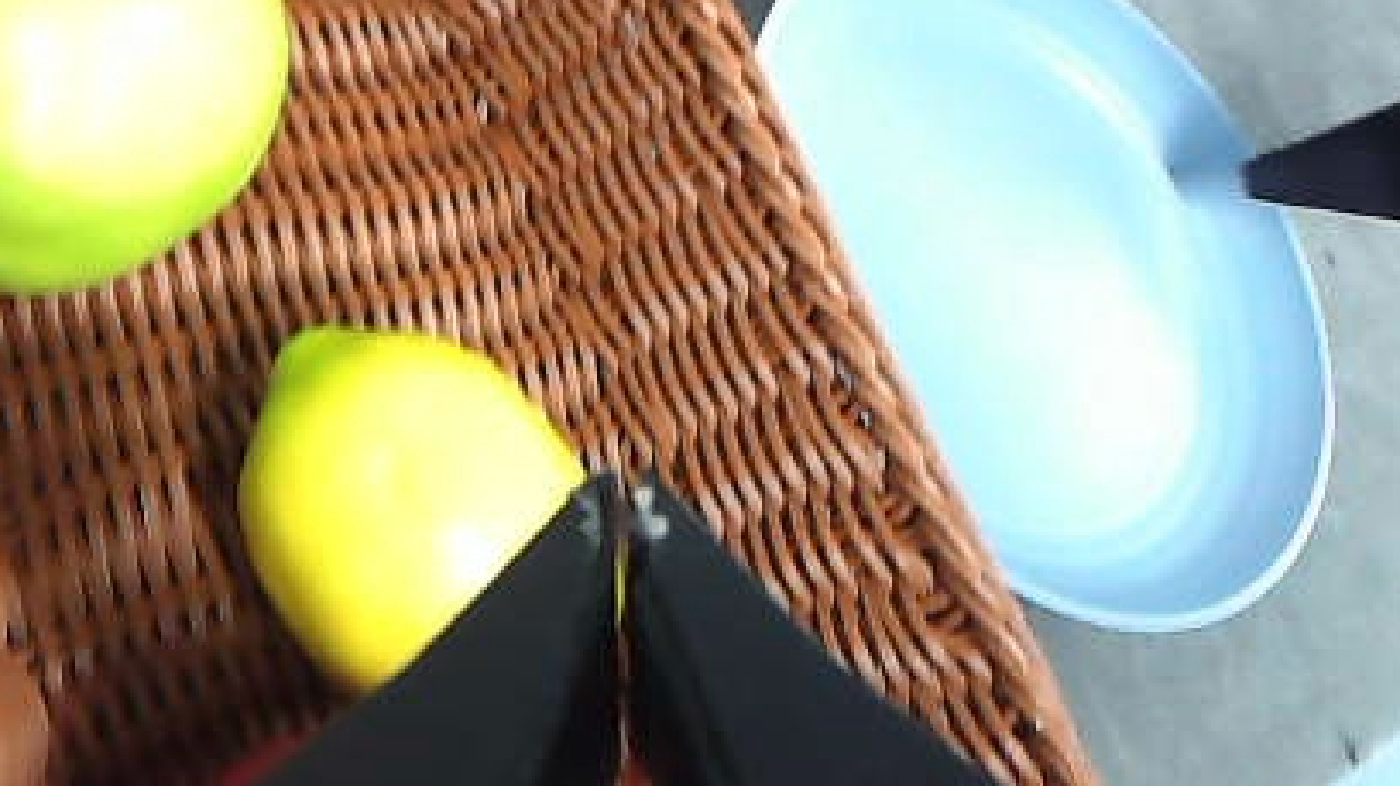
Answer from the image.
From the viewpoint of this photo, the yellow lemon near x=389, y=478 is 25 cm away.
